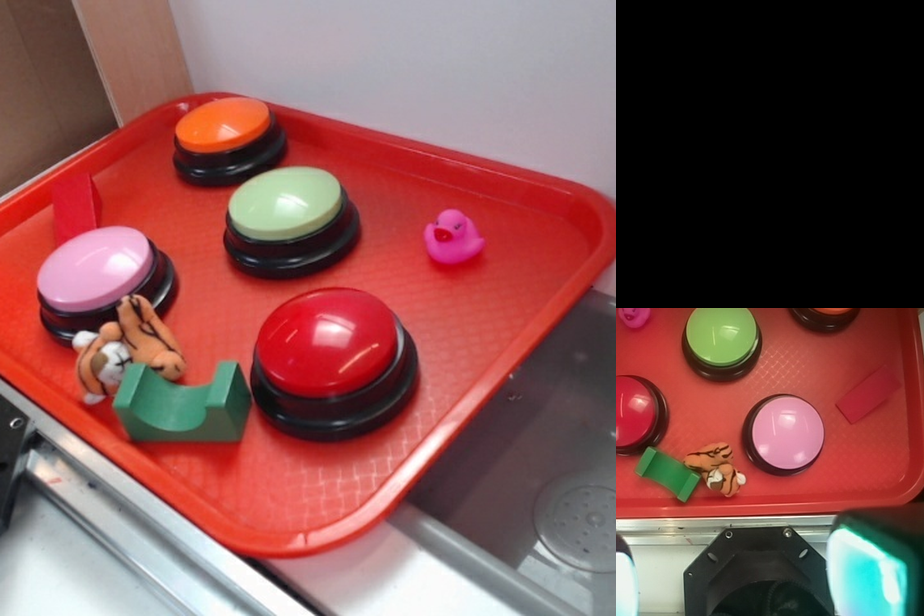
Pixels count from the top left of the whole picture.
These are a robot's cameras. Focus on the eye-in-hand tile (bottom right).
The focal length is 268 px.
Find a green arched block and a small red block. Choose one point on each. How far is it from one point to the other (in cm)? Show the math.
Green arched block: pixel (665, 473), depth ≈ 26.7 cm
Small red block: pixel (867, 394), depth ≈ 29.4 cm
Difference in the image plane ≈ 23.5 cm
Depth difference = 29.4 - 26.7 = 2.7 cm
Straight-line distance = √(difference in the image plane² + depth difference²) = √(23.5² + 2.7²) = 23.7 cm
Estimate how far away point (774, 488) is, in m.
0.289
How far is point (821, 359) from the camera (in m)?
0.299
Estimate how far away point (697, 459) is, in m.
0.265
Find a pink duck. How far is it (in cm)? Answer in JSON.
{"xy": [633, 312], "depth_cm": 27.7}
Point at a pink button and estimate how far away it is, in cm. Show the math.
Position in the image: (785, 433)
Edge pixels: (742, 435), (824, 435)
Span in the image = 824 - 742 = 82 px
Actual span ≈ 8.1 cm
Depth = focal length · actual span / span in the image = 268 · 8.1 / 82 = 26.5 cm
